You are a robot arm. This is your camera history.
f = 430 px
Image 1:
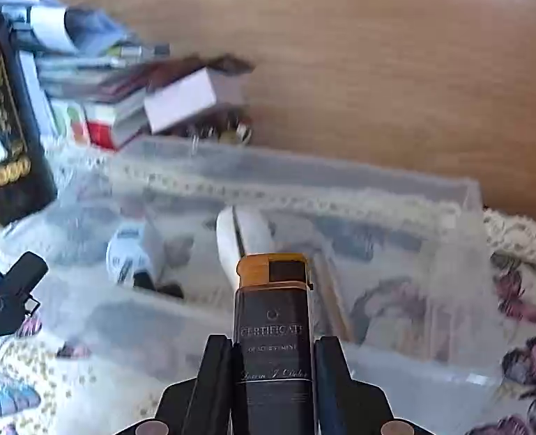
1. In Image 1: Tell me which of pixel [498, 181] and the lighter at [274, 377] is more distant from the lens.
Pixel [498, 181].
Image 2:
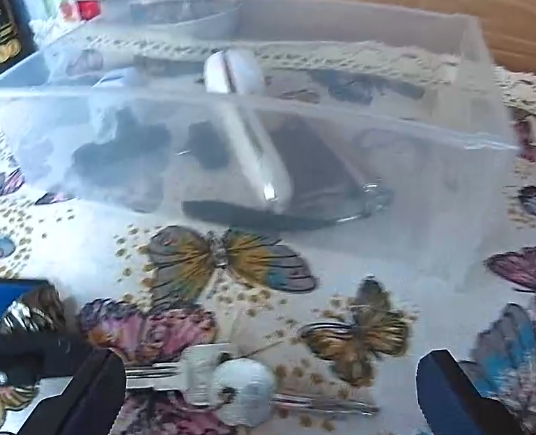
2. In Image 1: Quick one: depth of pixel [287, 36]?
14.9 inches.
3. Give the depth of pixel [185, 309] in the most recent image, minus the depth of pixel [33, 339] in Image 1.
-2.8 inches.
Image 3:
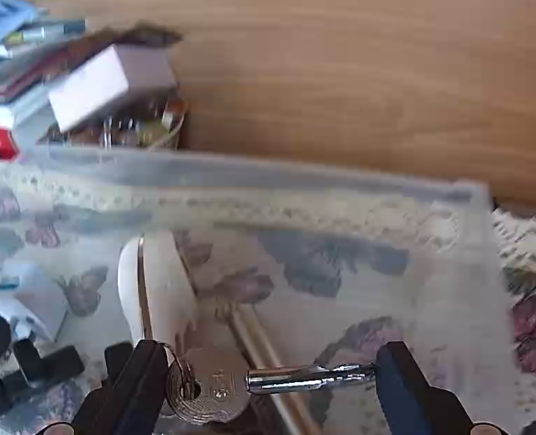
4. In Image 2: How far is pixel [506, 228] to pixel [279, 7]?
8.0 inches.
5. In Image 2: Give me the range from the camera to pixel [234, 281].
7.0 inches.
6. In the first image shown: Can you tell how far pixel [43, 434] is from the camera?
7.5 inches.
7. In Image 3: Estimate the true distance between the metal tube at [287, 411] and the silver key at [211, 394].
2.6 inches.
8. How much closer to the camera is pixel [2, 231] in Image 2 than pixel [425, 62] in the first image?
5.2 inches.
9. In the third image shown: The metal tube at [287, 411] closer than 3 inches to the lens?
No.
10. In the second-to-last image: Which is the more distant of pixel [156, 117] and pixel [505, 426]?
Pixel [156, 117].
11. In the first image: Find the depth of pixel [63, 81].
13.4 inches.
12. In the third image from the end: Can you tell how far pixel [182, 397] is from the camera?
3.6 inches.
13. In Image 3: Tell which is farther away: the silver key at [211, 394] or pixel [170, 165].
Pixel [170, 165].
